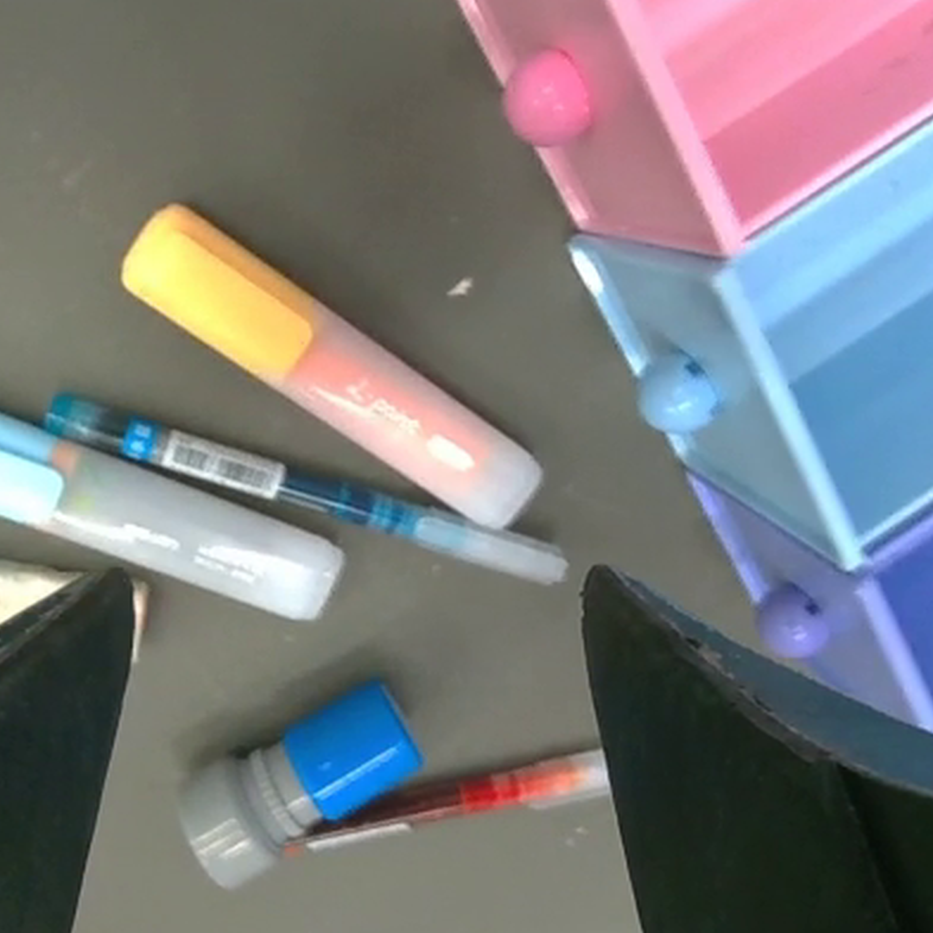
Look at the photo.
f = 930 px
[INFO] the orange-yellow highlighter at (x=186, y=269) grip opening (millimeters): 22
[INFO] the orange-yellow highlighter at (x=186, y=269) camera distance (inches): 8.3
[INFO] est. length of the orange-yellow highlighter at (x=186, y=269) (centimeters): 11.7
